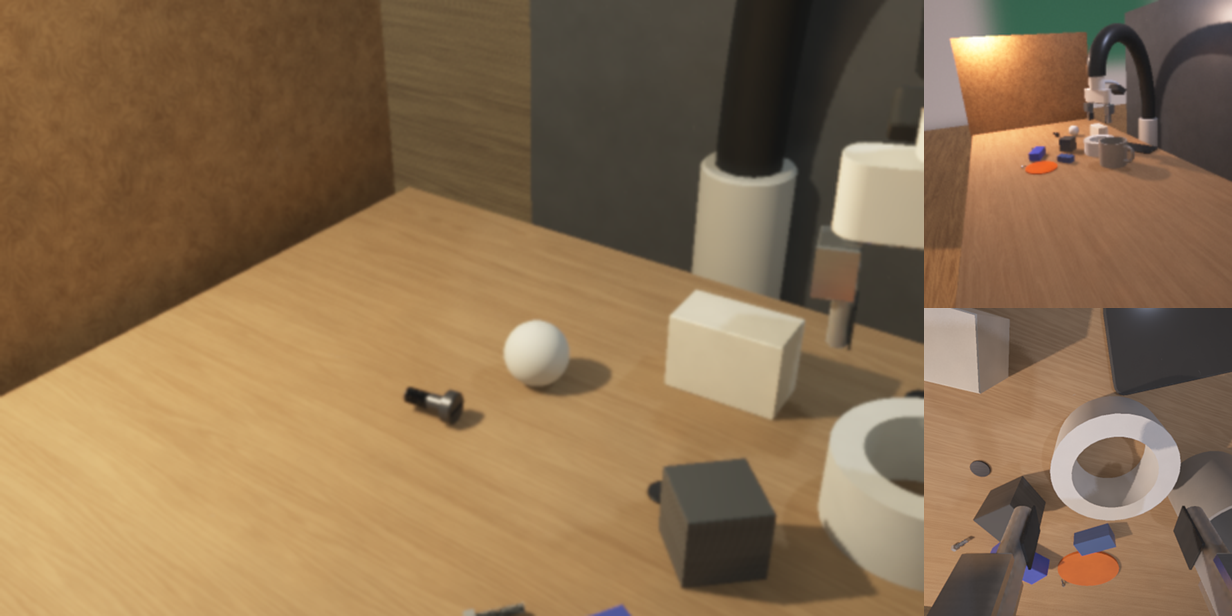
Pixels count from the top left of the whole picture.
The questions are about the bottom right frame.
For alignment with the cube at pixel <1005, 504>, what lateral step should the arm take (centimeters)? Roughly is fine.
9 left
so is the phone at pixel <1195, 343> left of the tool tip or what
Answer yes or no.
no
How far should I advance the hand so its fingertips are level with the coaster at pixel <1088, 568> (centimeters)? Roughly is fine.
10
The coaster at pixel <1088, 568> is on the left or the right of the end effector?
left
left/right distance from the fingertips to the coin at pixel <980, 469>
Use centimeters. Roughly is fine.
13 left
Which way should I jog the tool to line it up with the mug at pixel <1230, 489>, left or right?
right
